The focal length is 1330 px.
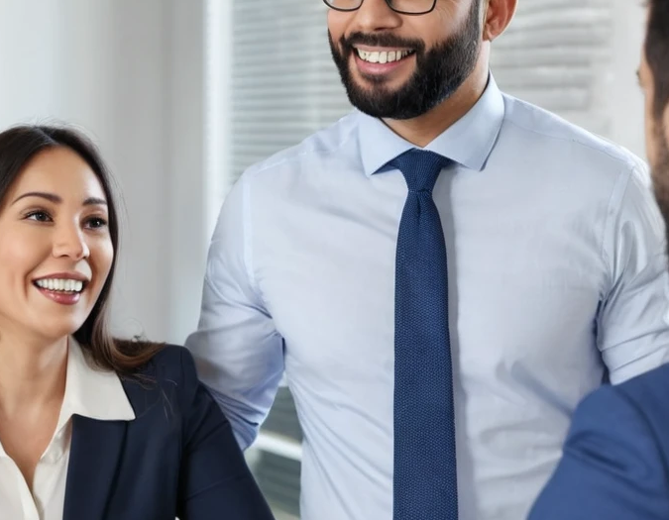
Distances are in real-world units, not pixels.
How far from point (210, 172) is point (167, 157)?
353mm

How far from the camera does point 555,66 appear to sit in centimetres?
368

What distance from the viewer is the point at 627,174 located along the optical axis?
77.8 inches

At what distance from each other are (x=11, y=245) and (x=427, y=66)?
0.70 metres

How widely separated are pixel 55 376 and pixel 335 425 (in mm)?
461

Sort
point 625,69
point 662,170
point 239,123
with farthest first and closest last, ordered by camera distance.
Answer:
point 239,123, point 625,69, point 662,170

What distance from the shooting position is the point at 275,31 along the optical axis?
5467 millimetres

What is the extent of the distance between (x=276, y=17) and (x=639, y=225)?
3705mm

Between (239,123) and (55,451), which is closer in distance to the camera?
(55,451)

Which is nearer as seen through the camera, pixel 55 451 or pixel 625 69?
pixel 55 451

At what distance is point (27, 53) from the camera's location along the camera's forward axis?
587cm

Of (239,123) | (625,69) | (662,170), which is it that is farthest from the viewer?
(239,123)

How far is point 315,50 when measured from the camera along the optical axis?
5169mm

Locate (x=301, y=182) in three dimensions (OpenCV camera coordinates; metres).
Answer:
(-0.05, -0.12, 2.11)

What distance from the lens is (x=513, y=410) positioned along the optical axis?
1920mm

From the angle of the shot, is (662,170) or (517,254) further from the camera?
(517,254)

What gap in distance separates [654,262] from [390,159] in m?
0.42

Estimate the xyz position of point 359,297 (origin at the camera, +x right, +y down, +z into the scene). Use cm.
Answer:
(4, 6, 201)

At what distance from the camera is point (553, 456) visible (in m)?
1.92

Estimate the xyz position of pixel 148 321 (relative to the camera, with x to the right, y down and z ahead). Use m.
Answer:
(-0.86, 0.28, 6.16)

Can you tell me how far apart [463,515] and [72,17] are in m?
4.52

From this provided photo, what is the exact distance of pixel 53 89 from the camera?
5.93 meters

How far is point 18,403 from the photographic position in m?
2.08
